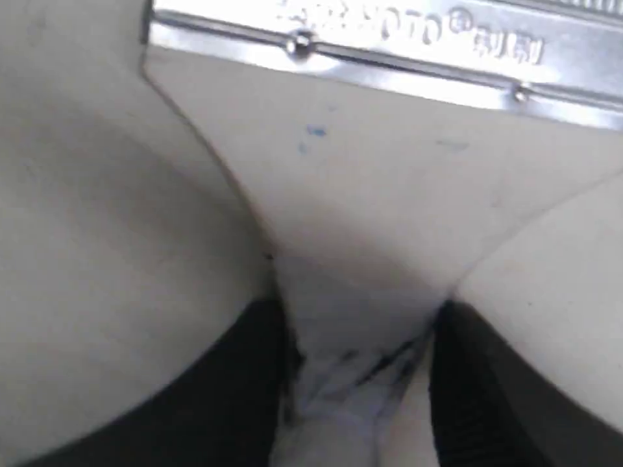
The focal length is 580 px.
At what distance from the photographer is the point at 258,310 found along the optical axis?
4.37 inches

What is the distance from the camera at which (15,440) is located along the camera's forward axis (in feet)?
0.379

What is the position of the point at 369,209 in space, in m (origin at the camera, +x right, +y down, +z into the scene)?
(0.011, -0.004, 0.105)

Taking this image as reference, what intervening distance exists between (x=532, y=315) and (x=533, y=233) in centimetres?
1.7

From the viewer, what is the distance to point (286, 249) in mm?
107

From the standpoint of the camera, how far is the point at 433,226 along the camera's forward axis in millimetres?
106

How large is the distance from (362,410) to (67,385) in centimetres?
5.6

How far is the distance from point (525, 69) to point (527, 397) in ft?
0.180

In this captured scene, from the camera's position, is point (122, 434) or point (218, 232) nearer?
point (122, 434)

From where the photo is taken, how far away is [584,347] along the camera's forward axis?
11.9 cm

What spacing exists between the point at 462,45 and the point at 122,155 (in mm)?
62

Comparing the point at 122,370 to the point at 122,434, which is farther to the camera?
the point at 122,370

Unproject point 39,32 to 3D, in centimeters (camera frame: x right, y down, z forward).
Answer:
(-4.6, -3.4, 10.1)

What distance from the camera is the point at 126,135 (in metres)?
0.105

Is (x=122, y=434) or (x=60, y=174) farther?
(x=60, y=174)

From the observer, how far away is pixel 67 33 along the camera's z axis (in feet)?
0.331

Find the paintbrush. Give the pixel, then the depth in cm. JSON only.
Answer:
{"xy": [388, 195], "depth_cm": 10.4}

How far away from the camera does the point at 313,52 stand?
0.097m
